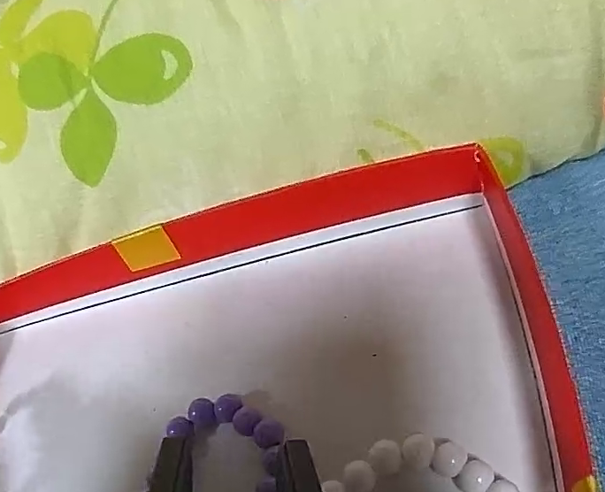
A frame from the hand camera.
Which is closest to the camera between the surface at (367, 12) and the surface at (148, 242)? the surface at (367, 12)
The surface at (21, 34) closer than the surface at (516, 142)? no
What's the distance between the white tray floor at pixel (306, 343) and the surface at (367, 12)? 12.1 cm
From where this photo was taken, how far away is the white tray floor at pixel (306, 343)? 18.2 cm
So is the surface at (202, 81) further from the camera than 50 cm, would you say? no
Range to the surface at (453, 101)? 18.8 cm
